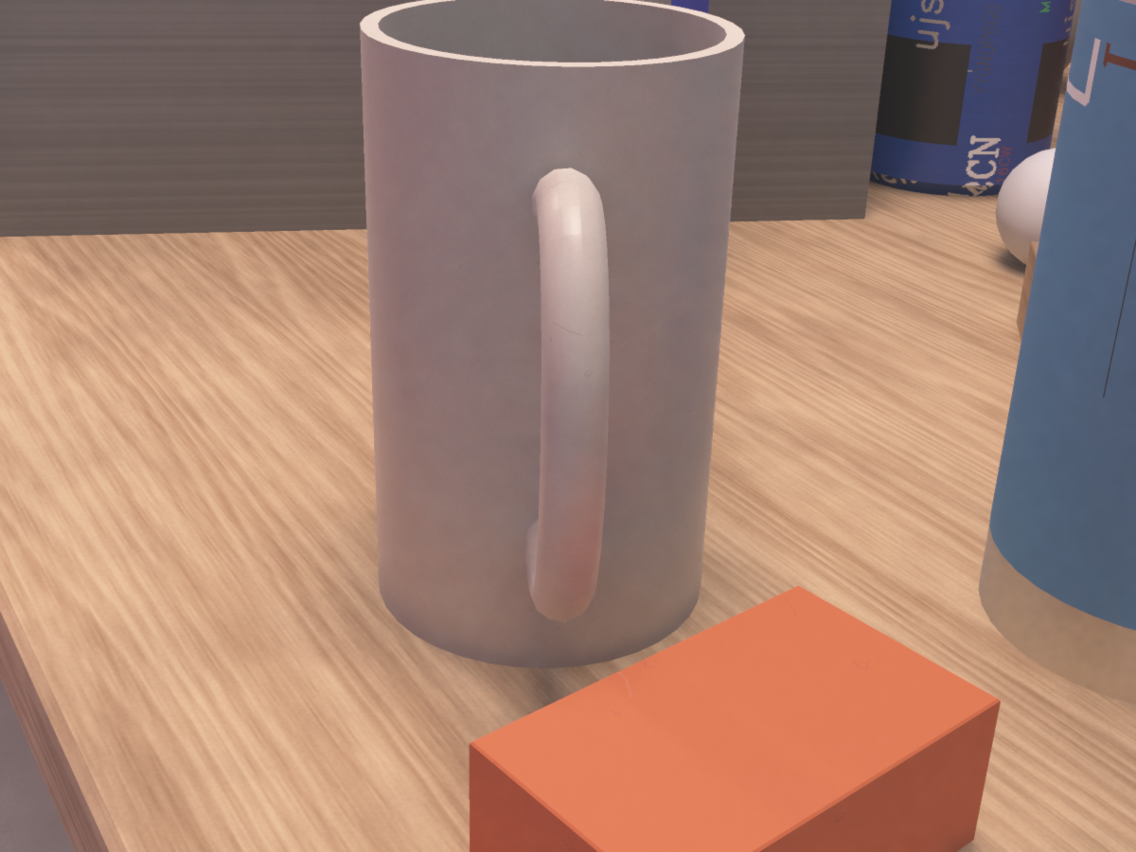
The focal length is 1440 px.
[request] Guess how far the mug near (481, 316) is from the lens. Report lengths in m.
[reply] ~0.236 m
[request] Guess how far pixel (477, 618) is from the lens. Report lengths in m.
[reply] ~0.262 m
[request] Guess how far pixel (1072, 556) is from the lens. Report lengths in m.
[reply] ~0.258 m
[request] Guess how far pixel (946, 294) is from the lens. Report lengths in m.
[reply] ~0.450 m
[request] Guess how far pixel (824, 481) is from the lens. Report lengths in m.
[reply] ~0.334 m
[request] Guess how far pixel (868, 710) is from the lens. Report lengths in m.
[reply] ~0.211 m
[request] Does pixel (636, 162) appear deeper in the image than pixel (456, 32)? (Y/N)
[reply] N
[request] Between pixel (477, 618) and the mug near (481, 316), how far is it? Report lengths in m.
[reply] ~0.059 m
